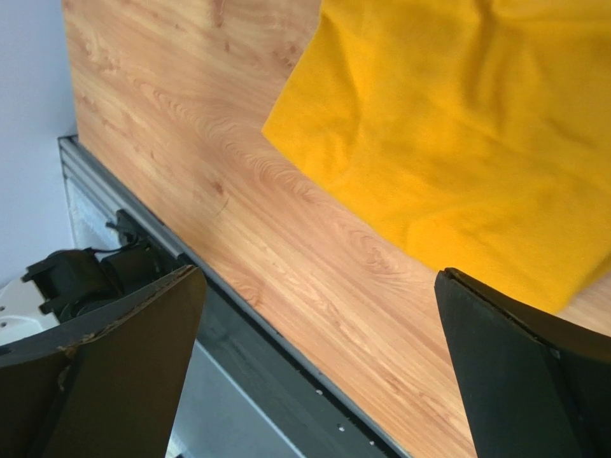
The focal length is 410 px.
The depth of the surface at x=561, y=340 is 7.7 cm.
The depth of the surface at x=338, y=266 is 34.9 cm.
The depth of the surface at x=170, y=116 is 45.2 cm.
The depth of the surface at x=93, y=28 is 50.5 cm.
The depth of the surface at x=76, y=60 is 56.4 cm.
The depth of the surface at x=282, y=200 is 37.1 cm.
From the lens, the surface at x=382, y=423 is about 38.0 cm away.
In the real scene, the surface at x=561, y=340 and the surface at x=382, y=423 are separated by 34.3 cm, point to point.
